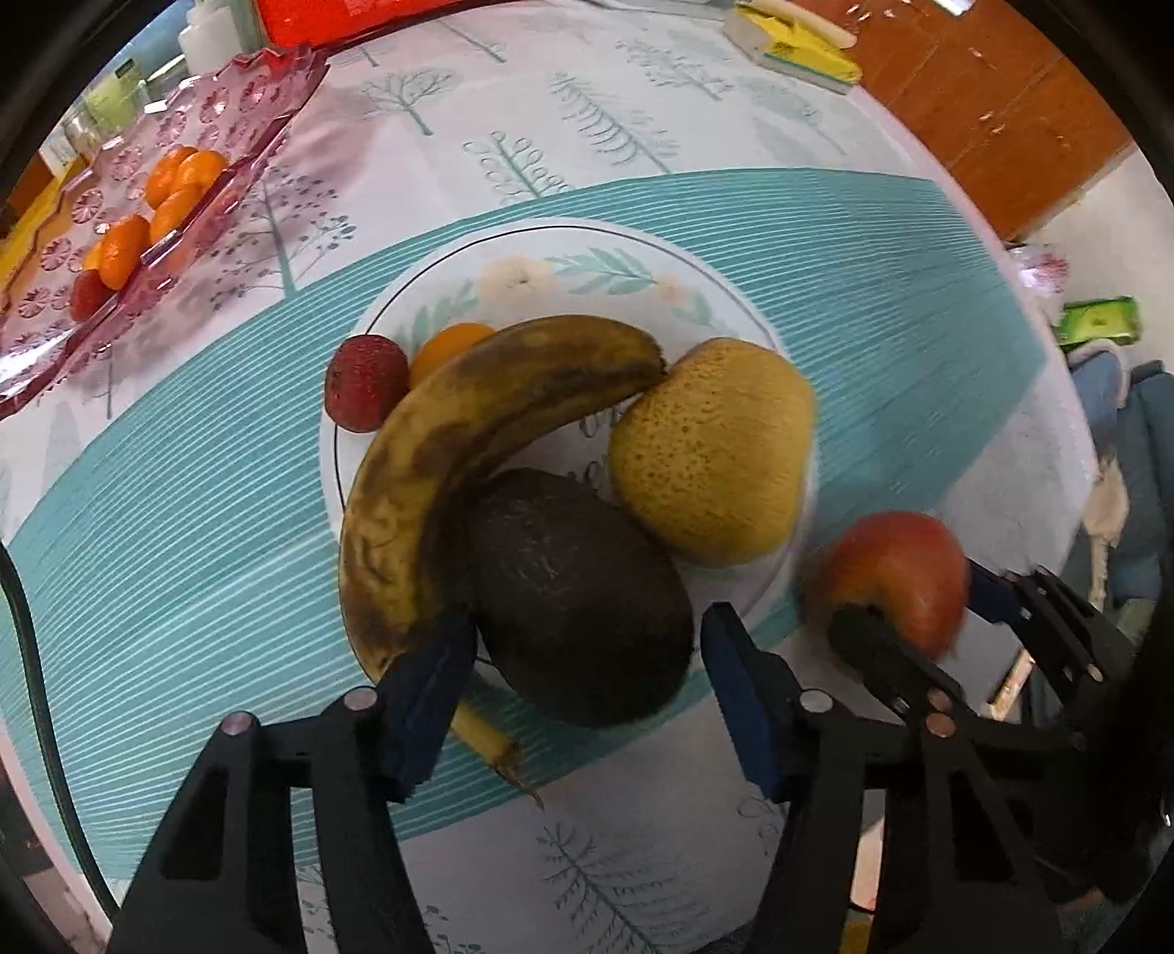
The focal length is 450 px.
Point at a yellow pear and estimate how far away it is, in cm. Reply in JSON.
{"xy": [712, 448], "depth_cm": 10.5}
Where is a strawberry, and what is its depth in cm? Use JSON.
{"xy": [365, 382], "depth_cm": 13.1}
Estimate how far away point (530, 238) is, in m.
0.182
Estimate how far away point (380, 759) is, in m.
0.064
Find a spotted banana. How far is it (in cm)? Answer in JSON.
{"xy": [470, 441], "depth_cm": 11.7}
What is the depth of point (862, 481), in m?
0.184
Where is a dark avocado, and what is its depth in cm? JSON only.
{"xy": [573, 595], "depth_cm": 10.6}
